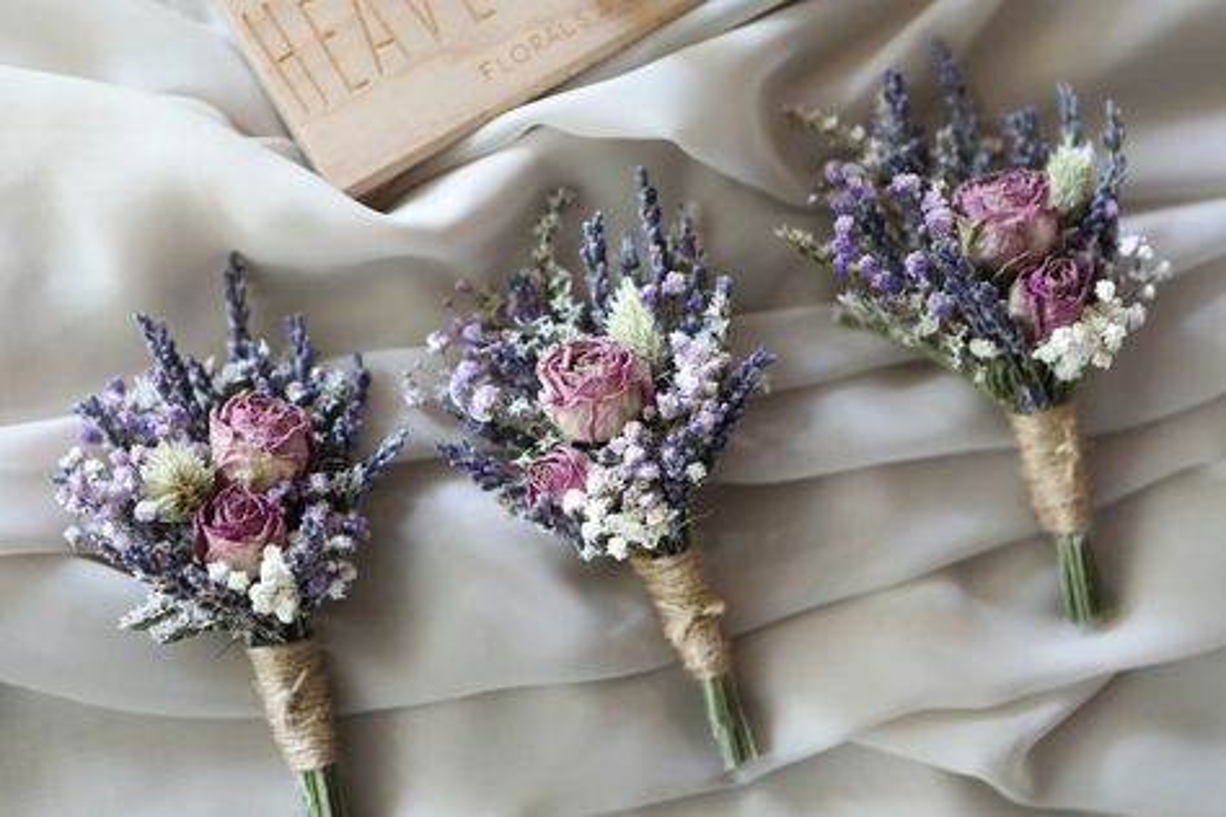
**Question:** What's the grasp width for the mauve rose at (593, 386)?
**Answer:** About 2.6 centimeters.

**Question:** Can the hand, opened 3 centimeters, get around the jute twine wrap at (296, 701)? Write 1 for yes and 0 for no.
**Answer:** 1

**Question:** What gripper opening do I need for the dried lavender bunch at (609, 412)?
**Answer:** About 8.1 centimeters.

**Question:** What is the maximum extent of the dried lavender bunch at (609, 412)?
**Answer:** About 14.3 centimeters.

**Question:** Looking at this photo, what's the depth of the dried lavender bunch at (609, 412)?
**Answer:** About 51.5 centimeters.

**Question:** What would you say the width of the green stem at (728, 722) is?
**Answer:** About 0.8 centimeters.

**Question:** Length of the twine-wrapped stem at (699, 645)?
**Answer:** About 5.5 centimeters.

